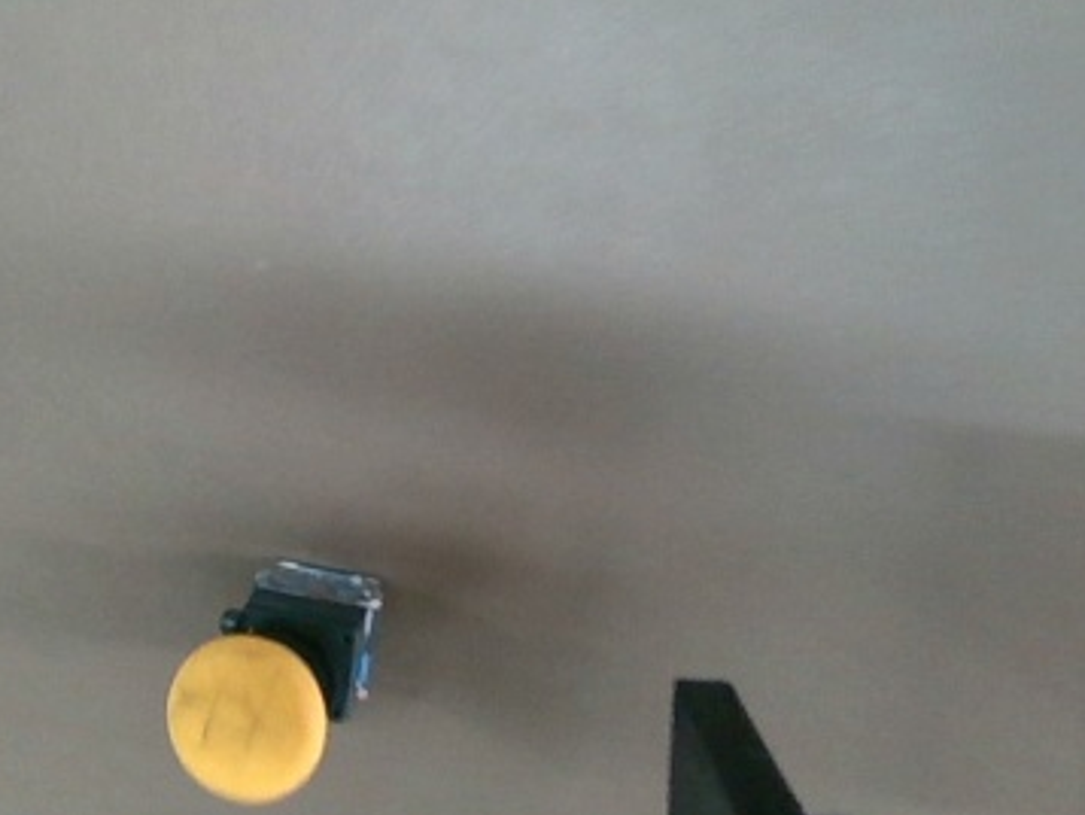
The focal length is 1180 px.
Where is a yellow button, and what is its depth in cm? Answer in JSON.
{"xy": [247, 704], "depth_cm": 27.0}
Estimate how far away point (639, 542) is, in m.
0.341
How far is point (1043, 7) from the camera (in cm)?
31.8
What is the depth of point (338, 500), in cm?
34.9
